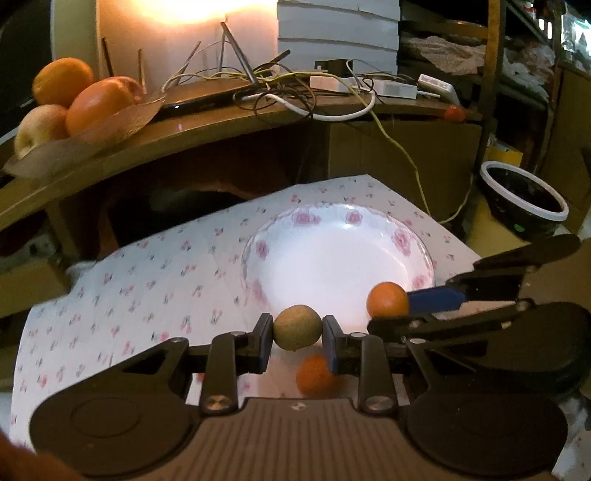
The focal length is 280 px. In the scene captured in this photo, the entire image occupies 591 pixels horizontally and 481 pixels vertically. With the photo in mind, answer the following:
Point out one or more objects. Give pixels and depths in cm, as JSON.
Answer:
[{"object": "fruit tray", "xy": [74, 144], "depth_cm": 19.0}, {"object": "tan-green fruit", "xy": [297, 328], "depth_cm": 13.8}, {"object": "cherry-print tablecloth", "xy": [148, 281], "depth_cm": 27.1}, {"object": "desk", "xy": [222, 126], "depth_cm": 28.5}]

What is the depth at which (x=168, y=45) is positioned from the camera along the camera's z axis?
44.5 centimetres

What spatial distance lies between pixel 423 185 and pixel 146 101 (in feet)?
1.644

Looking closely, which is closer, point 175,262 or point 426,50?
point 175,262

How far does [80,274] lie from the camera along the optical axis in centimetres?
27.6

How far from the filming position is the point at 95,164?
8.82 inches

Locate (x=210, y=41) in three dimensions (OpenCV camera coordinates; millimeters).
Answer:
(-207, -508, 482)

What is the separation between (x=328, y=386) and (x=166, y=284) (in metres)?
0.196

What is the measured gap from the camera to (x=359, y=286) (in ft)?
0.832

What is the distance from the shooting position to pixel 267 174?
1.466ft

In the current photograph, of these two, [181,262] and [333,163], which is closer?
[181,262]

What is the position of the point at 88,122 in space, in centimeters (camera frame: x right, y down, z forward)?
(-21.3, -13.7, 19.4)

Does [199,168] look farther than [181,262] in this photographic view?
Yes

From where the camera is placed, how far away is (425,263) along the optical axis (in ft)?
0.783

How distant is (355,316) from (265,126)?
243mm

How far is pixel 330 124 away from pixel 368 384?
370mm

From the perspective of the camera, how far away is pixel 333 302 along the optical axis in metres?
0.241

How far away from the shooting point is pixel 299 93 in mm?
357
